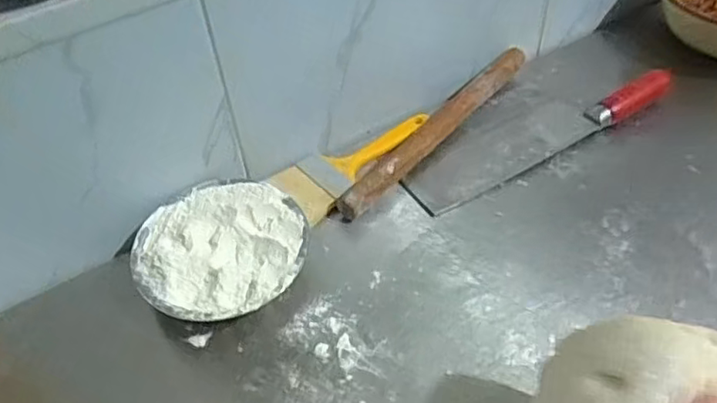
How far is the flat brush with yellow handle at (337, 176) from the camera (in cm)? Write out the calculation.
Endpoints: (308, 225), (427, 114)
Actual size ≈ 16.8 cm
Size in pixels = √((427 − 308)² + (225 − 114)²) = 163 px
Focal length ≈ 610 px
Depth = focal length × actual size / size in pixels = 610 × 16.8 / 163 = 62.9 cm
